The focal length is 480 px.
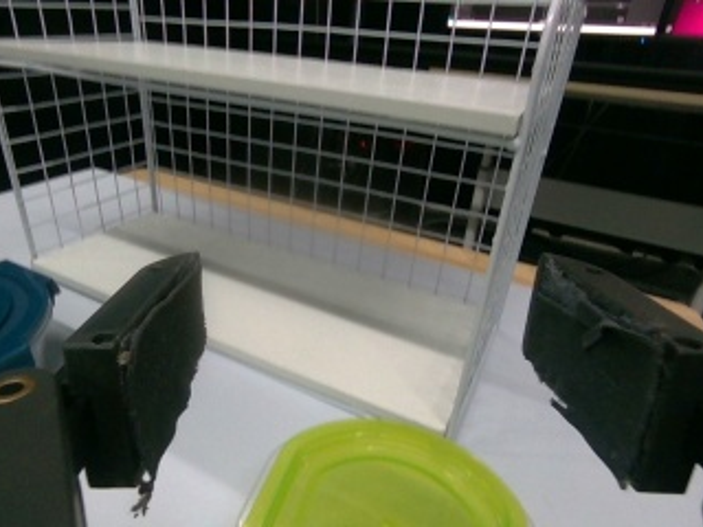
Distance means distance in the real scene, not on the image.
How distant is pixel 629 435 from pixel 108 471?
0.260 ft

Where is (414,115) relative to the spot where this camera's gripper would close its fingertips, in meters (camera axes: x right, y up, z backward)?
(0.028, 0.075, -0.110)

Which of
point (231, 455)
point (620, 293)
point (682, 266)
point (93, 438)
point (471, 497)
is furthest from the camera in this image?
point (682, 266)

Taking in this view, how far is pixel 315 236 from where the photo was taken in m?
0.552

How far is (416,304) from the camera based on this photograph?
0.415m

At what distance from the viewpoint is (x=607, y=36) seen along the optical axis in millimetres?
1559

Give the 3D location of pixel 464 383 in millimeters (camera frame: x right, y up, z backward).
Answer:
(65, -69, -281)

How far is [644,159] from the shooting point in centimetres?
207.2

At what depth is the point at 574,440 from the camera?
0.313 meters

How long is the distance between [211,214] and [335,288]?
0.221 metres

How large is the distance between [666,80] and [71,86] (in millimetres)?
1644

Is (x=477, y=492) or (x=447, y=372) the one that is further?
(x=447, y=372)

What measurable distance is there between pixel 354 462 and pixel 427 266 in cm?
32.0

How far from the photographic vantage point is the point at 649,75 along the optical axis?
1.499 meters

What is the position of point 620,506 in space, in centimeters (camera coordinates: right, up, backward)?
(14.8, -13.4, -27.3)

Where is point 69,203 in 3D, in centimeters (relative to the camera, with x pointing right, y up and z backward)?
(-35.8, 7.7, -57.8)

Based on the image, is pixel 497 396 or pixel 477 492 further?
pixel 497 396

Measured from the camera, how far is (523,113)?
0.689 ft

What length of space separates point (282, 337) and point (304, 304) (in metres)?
0.049

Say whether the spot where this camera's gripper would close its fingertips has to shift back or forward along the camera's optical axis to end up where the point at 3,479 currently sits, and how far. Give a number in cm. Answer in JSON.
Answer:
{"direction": "back", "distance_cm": 6.7}

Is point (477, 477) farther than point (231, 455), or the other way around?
point (231, 455)

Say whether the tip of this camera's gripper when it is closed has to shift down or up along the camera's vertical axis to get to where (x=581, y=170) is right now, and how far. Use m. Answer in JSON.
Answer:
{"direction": "up", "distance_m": 0.419}

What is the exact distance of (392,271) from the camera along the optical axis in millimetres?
495

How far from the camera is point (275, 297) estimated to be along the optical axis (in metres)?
0.404

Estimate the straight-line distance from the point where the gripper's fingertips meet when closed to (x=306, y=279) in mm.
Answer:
323

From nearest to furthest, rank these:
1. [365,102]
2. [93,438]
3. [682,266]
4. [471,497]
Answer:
[93,438], [471,497], [365,102], [682,266]

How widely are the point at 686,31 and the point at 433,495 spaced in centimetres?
182.2
